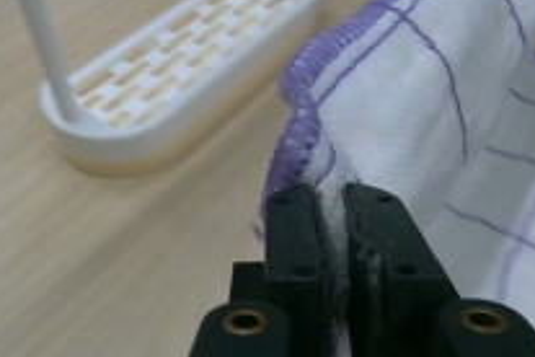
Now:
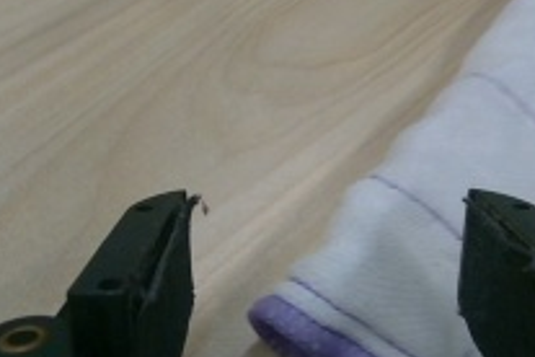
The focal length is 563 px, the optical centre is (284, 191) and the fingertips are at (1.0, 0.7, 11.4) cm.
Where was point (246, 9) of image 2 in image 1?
[234, 221]
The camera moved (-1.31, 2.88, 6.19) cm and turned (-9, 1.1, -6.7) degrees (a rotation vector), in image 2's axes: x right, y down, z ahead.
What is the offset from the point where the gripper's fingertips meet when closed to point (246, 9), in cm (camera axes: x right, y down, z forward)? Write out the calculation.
Same point in image 1: (234, 221)
Lens distortion: small
Corrected for the turn = (234, 221) rotated by (9, -1.1, 6.7) degrees = (225, 126)
Disparity in y = 126 - 9 = 117 px
Pixels from centre = 126 - 191 = -65 px
Depth = (focal length * move down - pixels from centre * move ahead) / disparity = (563 * 2.88 - (-65) * 6.19) / 117 = (1621.44 - (-402.35)) / 117 = 2023.79 / 117 = 17.3 cm
Right of the camera = (x - centre x) * depth / focal length = (246 - 284) * 17.3 / 563 = -1.2 cm
Down from the camera = (y - centre y) * depth / focal length = (9 - 191) * 17.3 / 563 = -5.6 cm
Offset = (right, down, depth) - fingertips = (-1.2, -5.6, 17.3) - (1.0, 0.7, 11.4) = (-2.2, -6.3, 5.9) cm
Between the fingers? no
